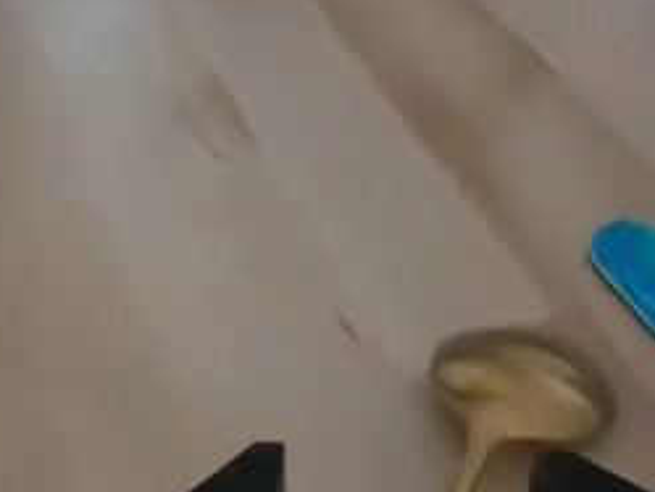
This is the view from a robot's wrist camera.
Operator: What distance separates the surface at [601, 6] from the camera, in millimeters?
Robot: 289 mm
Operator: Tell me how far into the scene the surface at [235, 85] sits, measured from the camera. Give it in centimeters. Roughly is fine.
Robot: 27 cm
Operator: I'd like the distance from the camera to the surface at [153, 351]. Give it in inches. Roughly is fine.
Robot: 8 in
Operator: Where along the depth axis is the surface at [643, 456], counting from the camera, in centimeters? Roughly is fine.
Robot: 18 cm
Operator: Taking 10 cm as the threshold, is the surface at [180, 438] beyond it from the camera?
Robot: Yes
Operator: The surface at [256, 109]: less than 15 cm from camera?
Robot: No
